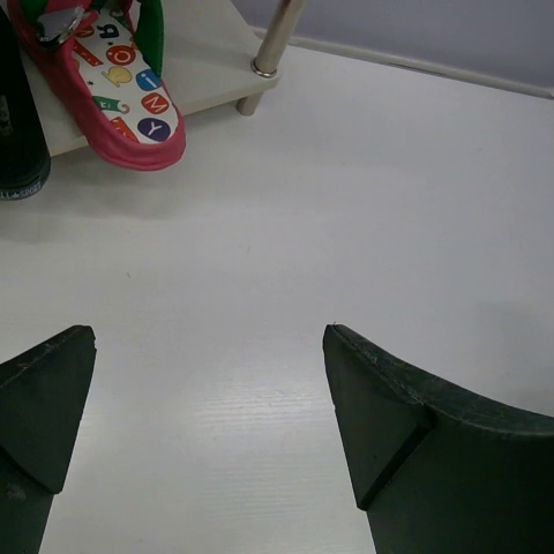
**gripper has to go left to reach the thin metal leg near column 264, row 64?**
no

**Do you know how far the fingertips are from the flip-flop near column 98, row 62 (millimetres)? Number only.**
336

**If the end effector travels 1000 mm straight along where it's pointed, does it stop short of the thin metal leg near column 264, row 64?**
no

